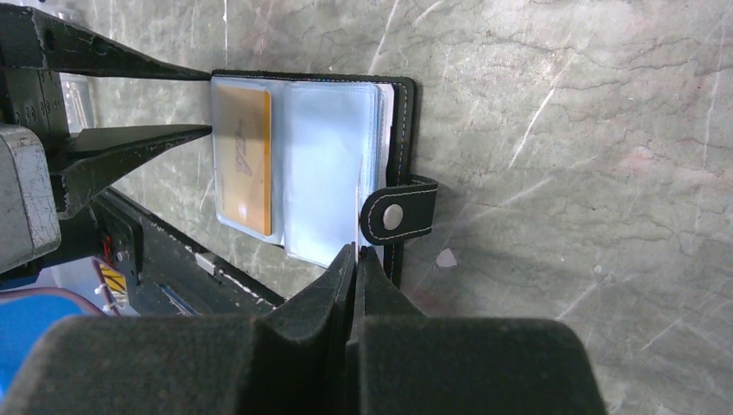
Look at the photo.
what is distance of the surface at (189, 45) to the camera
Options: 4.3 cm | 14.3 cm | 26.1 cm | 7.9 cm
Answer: 26.1 cm
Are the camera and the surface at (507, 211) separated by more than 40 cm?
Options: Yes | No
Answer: No
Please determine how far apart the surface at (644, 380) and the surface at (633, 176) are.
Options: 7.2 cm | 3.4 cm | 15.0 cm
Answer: 7.2 cm
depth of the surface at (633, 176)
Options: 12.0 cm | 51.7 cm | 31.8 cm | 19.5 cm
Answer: 12.0 cm
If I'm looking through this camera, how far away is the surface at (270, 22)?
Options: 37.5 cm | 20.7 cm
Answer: 20.7 cm
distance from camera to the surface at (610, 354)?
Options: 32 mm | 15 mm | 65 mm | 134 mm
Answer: 134 mm
